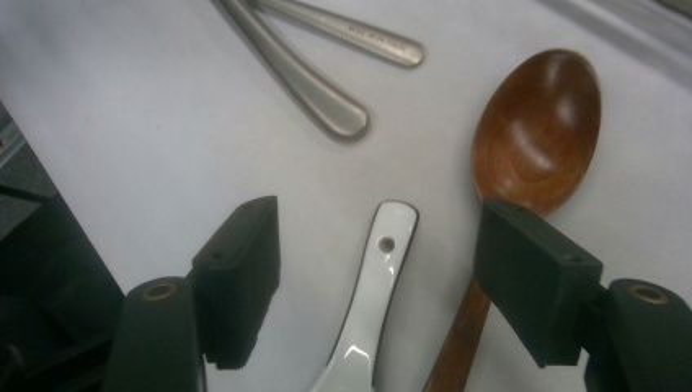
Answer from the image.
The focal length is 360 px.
pixel x=490, y=216 z-depth (cm) ... 9
depth gap pixel x=168, y=90 vs pixel x=599, y=286 (cm) ... 12
pixel x=168, y=90 / pixel x=137, y=92 distance (cm) ... 2
measured distance pixel x=599, y=286 to pixel x=115, y=275 (cm) ... 19
depth reading for pixel x=425, y=201 (cm) ... 15
